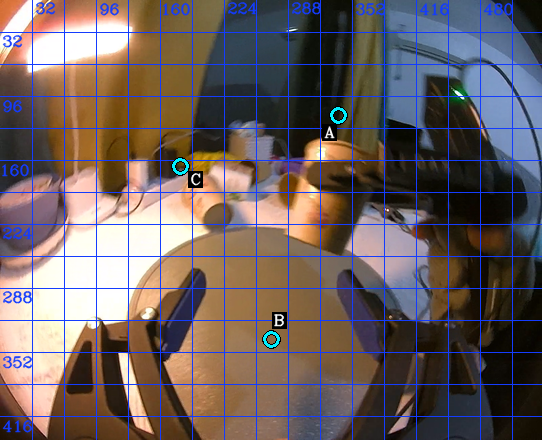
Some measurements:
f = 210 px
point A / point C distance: 96.6 cm
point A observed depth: 105.5 cm
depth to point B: 17.1 cm
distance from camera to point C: 49.7 cm
